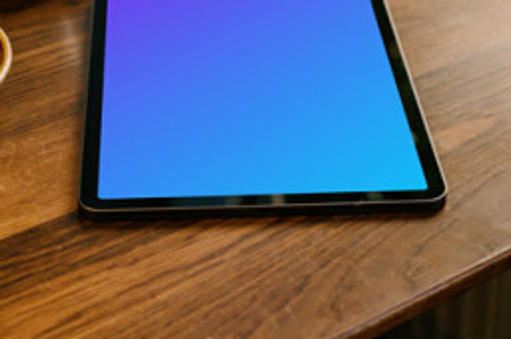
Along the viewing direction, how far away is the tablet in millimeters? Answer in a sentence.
The distance from the camera to the tablet is 986 mm.

